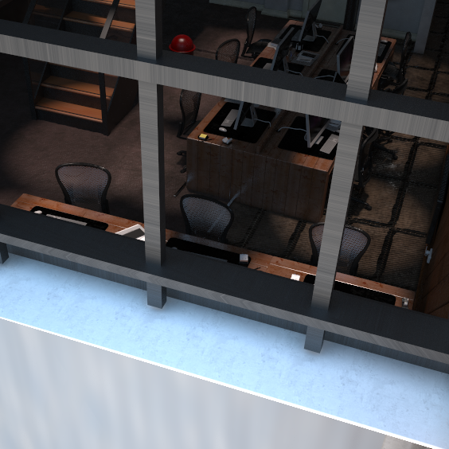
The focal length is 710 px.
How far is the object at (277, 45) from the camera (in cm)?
1058.4
